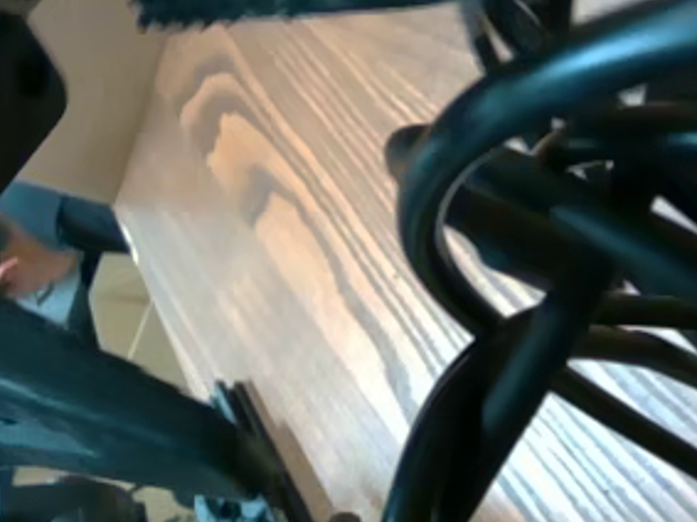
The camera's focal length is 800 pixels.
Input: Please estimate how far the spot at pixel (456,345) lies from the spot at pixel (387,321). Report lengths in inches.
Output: 2.3
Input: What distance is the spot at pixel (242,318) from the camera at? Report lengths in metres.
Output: 0.556
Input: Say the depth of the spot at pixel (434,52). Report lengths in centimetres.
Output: 41.4
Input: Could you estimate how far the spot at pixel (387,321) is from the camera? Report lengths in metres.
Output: 0.412
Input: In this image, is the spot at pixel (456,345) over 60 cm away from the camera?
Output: no
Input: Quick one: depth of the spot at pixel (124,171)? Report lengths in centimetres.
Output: 83.7
